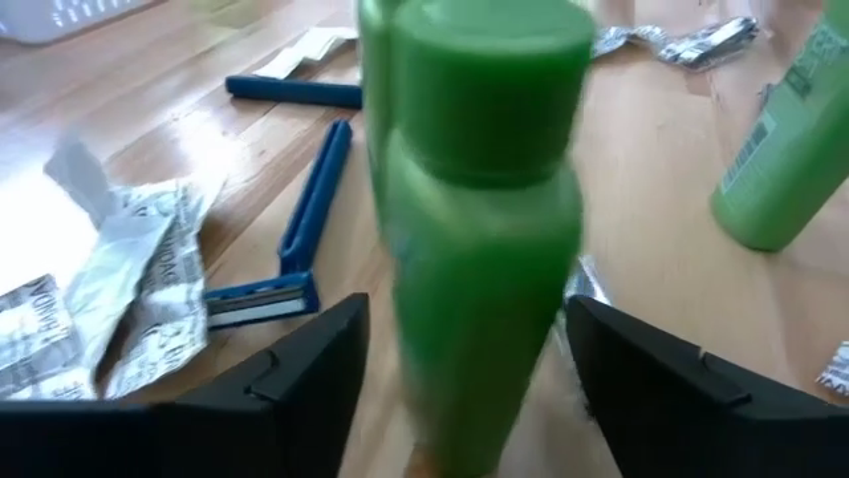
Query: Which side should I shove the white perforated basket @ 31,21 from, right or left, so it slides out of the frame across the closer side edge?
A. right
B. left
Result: A
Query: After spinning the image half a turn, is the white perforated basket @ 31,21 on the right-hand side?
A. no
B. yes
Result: B
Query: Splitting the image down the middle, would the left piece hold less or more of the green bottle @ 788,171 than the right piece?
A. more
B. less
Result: B
